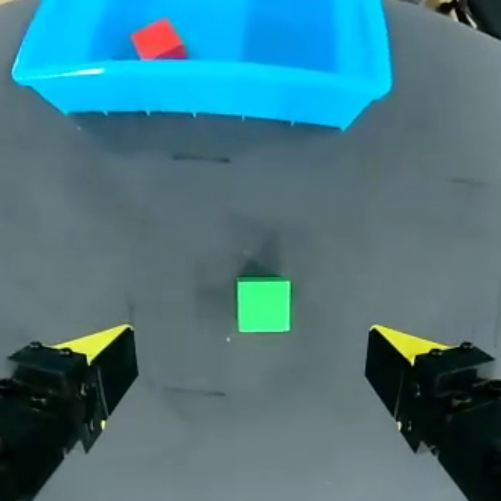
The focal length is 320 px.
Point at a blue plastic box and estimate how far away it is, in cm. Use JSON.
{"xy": [271, 0], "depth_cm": 22.4}
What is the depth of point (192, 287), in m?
0.198
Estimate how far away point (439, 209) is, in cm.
21.6
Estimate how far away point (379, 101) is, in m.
0.223
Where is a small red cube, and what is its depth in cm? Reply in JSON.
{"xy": [156, 41], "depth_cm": 18.2}
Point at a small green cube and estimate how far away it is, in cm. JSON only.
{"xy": [261, 297], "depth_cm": 17.3}
